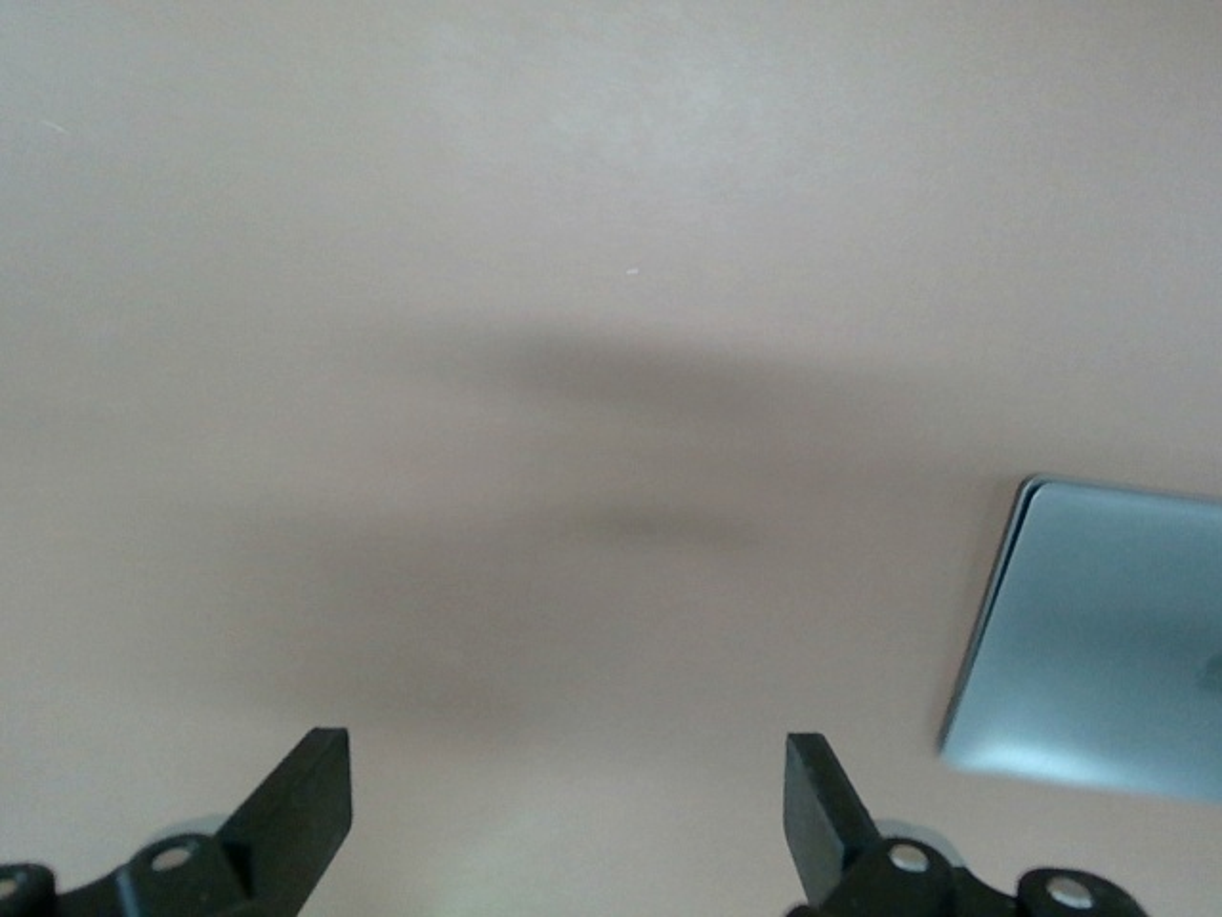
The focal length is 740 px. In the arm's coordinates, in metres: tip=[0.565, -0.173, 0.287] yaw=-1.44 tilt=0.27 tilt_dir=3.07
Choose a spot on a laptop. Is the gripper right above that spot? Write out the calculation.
Laptop: pixel (1100, 648)
Where the gripper would land: (624, 403)
Gap right in the picture: about 0.302 m
Gap up in the picture: about -0.162 m
Picture right, in the arm's axes = (cos(yaw), sin(yaw)) = (cos(-1.44), sin(-1.44)) = (0.130, -0.991)
Picture up, in the arm's axes = (-sin(yaw), cos(yaw)) = (0.991, 0.130)
Move = gap right * picture right + gap up * picture up = 0.302 * (0.130, -0.991) + (-0.162) * (0.991, 0.130) = (-0.121, -0.320) m
New position = tip + move = (0.565, -0.173) + (-0.121, -0.320) = (0.444, -0.493) m
Length of the move = sqrt((-0.121)^2 + (-0.320)^2) = 0.342 m
Lined up (within 0.02 m)? 0.342 >= 0.02, so no
